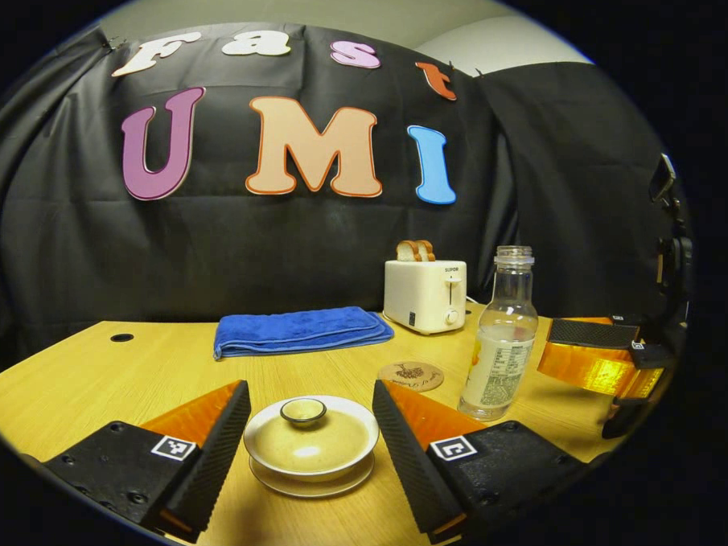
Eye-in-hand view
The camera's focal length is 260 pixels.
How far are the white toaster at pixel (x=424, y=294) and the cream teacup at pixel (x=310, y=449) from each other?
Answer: Straight line: 0.405m.
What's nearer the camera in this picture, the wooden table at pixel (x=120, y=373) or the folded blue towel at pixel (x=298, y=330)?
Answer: Going with the wooden table.
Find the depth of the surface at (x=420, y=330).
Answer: 0.495m, roughly.
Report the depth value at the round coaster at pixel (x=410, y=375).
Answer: That's 0.317m.
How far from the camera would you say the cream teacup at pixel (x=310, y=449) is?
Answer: 0.109m from the camera.
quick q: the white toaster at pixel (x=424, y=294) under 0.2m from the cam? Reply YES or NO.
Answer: NO
